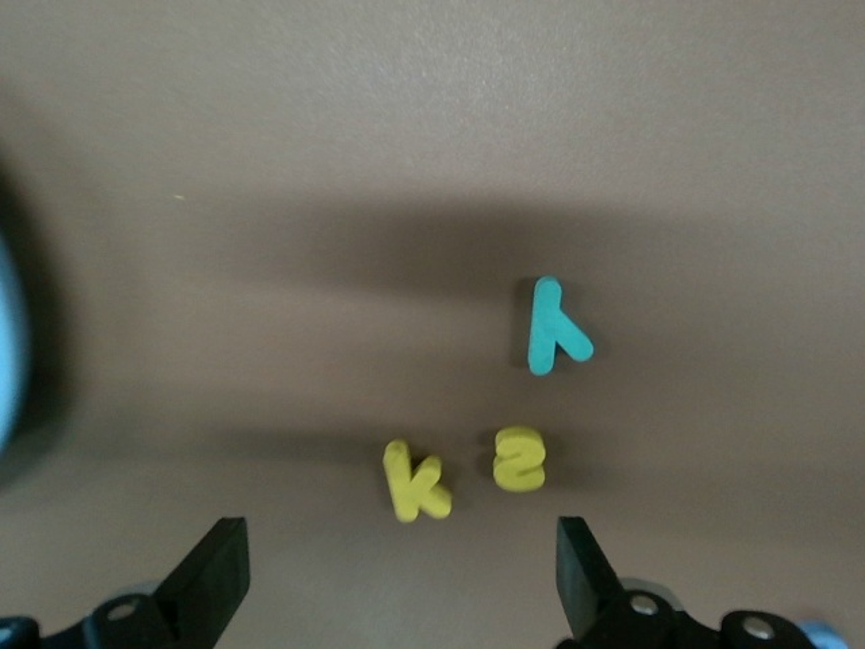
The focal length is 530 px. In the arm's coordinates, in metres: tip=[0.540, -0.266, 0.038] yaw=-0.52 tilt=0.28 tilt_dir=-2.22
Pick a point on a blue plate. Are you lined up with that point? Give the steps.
Blue plate: pixel (14, 317)
Going straight down, the gripper lands at: (415, 443)
Error right in the image ≈ -0.128 m
Error up in the image ≈ 0.061 m
Image right, in the arm's axes = (cos(yaw), sin(yaw)) = (cos(-0.52), sin(-0.52)) = (0.868, -0.497)
Image up, in the arm's axes = (-sin(yaw), cos(yaw)) = (0.497, 0.868)
Move = error right × image right + error up × image up = -0.128 × (0.868, -0.497) + 0.061 × (0.497, 0.868) = (-0.081, 0.117) m
New position = tip + move = (0.540, -0.266) + (-0.081, 0.117) = (0.459, -0.149) m
Distance to move = √((-0.081)² + 0.117²) = 0.142 m
Lined up (within 0.02 m)? 0.142 ≥ 0.02, so no
